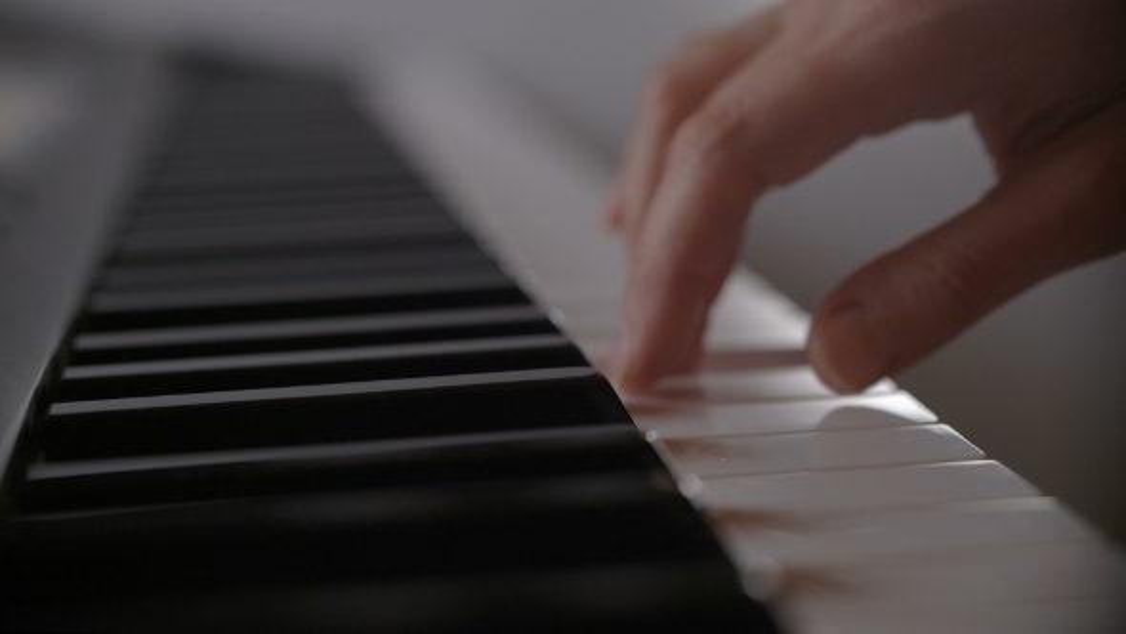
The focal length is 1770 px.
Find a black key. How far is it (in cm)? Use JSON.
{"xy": [336, 470], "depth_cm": 24.0}
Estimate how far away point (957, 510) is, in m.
0.233
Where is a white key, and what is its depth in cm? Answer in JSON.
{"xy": [907, 531], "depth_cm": 22.9}
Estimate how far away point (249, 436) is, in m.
0.250
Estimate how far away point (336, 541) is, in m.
0.224
